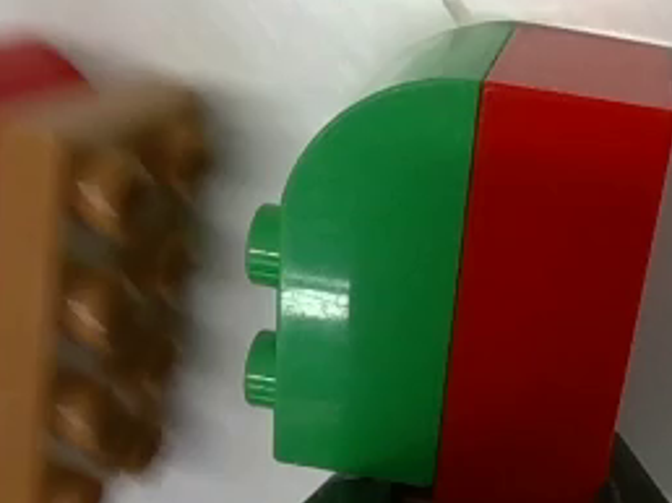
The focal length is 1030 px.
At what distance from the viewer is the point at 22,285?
13.1cm

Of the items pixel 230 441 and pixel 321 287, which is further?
pixel 230 441

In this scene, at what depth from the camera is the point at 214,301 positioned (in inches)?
6.27

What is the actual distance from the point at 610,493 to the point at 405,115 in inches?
1.86

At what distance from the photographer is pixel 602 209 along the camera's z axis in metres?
0.098

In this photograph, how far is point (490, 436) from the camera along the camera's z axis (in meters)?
0.111

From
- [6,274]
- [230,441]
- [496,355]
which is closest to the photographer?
[496,355]

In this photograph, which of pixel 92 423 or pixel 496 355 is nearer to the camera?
pixel 496 355

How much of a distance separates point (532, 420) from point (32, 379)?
64 millimetres

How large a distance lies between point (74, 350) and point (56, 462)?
0.058 ft

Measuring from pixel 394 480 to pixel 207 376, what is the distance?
55 millimetres

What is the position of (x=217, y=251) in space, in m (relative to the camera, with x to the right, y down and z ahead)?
(-0.017, 0.000, 0.156)

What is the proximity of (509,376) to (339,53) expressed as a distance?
0.054m

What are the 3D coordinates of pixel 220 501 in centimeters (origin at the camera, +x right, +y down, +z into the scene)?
(-1.9, 4.1, 17.2)

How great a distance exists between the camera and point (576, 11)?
0.126 m

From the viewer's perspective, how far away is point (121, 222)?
5.15 inches

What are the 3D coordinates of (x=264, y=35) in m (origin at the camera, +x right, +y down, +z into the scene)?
(-0.009, -0.029, 0.143)

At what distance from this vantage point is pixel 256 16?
0.143m

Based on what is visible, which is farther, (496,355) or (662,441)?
(662,441)

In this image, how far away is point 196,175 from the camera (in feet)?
0.492

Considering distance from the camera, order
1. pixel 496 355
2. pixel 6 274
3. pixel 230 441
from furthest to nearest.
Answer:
pixel 230 441
pixel 6 274
pixel 496 355

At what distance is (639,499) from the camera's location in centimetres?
10.7

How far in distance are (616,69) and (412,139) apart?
0.083 ft
